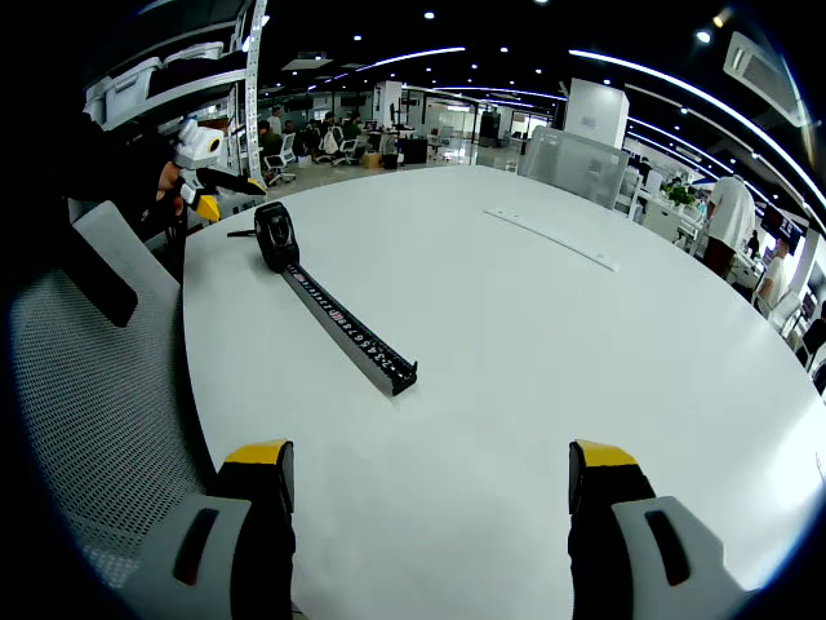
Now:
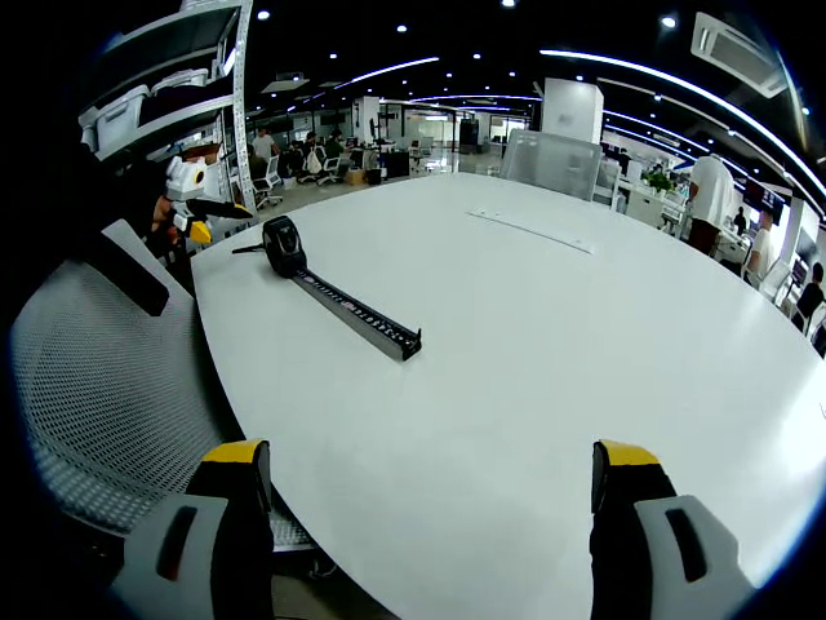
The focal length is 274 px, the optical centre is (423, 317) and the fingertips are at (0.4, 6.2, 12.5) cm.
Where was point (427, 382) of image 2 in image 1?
[420, 407]
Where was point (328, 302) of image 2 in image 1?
[316, 309]
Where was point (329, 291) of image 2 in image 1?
[319, 295]
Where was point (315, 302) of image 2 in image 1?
[303, 307]
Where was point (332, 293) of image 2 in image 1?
[321, 298]
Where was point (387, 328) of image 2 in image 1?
[378, 353]
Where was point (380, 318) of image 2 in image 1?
[371, 337]
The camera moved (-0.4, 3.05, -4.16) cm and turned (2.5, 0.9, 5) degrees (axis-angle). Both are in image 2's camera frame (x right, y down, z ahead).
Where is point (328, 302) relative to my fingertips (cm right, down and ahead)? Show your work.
Same point in image 1: (316, 309)
Lens distortion: small
Corrected for the turn = (316, 309) rotated by (-2.5, -0.9, -5) degrees = (311, 331)
Parallax in y = 331 - 302 = 29 px
Pixels from centre = 331 - 317 = 14 px
Depth = (focal length × move down - pixels from centre × move ahead) / parallax = (274 × 3.05 - 14 × (-4.16)) / 29 = (835.7 - (-58.24)) / 29 = 893.94 / 29 = 30.8 cm
Right of the camera ≈ -11.2 cm
Down from the camera ≈ -1.7 cm
Offset = (right, down, depth) - fingertips = (-11.2, -1.7, 30.8) - (0.4, 6.2, 12.5) = (-11.6, -7.9, 18.3) cm
Would closing now pinch that exact spot? no
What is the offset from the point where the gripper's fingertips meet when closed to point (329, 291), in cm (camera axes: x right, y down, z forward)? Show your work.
Same point in image 1: (319, 295)
Lens distortion: small
Corrected for the turn = (319, 295) rotated by (-2.5, -0.9, -5) degrees = (313, 316)
Parallax in y = 316 - 291 = 25 px
Pixels from centre = 316 - 317 = -1 px
Depth = (focal length × move down - pixels from centre × move ahead) / parallax = (274 × 3.05 - (-1) × (-4.16)) / 25 = (835.7 - 4.16) / 25 = 831.54 / 25 = 33.3 cm
Right of the camera ≈ -11.9 cm
Down from the camera ≈ -3.3 cm
Offset = (right, down, depth) - fingertips = (-11.9, -3.3, 33.3) - (0.4, 6.2, 12.5) = (-12.3, -9.5, 20.8) cm
Would closing now pinch that exact spot? no
